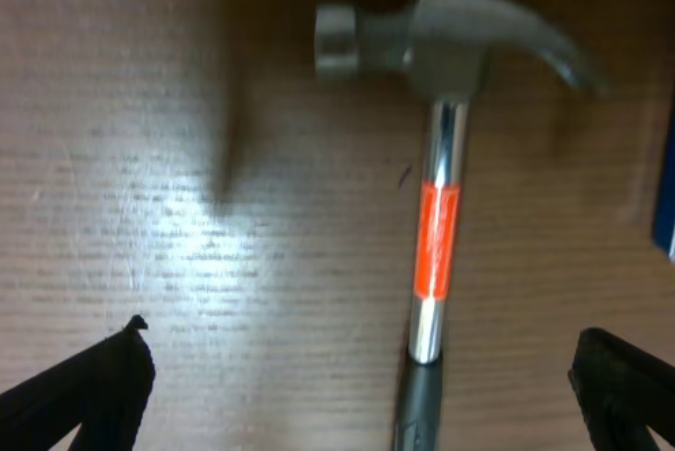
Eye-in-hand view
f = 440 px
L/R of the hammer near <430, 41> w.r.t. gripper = right
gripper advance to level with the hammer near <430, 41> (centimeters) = 2.6
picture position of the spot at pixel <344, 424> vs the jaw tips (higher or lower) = lower
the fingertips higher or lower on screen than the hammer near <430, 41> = lower
